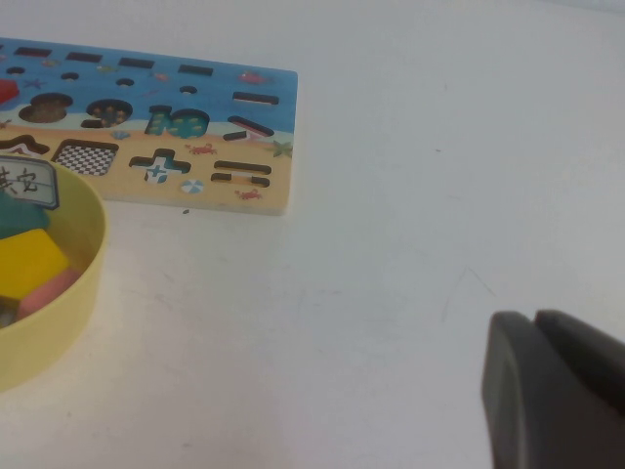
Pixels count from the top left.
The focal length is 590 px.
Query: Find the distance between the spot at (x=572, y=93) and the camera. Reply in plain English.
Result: In camera coordinates, the spot at (x=572, y=93) has a depth of 50.5 cm.
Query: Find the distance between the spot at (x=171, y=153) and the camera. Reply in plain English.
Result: In camera coordinates, the spot at (x=171, y=153) has a depth of 38.8 cm.
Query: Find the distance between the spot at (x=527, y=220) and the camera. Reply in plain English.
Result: In camera coordinates, the spot at (x=527, y=220) has a depth of 37.2 cm.
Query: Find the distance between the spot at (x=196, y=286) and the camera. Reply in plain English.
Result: In camera coordinates, the spot at (x=196, y=286) has a depth of 31.0 cm.
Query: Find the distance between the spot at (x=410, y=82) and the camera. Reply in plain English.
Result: In camera coordinates, the spot at (x=410, y=82) has a depth of 50.0 cm.
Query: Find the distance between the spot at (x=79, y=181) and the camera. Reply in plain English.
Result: In camera coordinates, the spot at (x=79, y=181) has a depth of 29.4 cm.
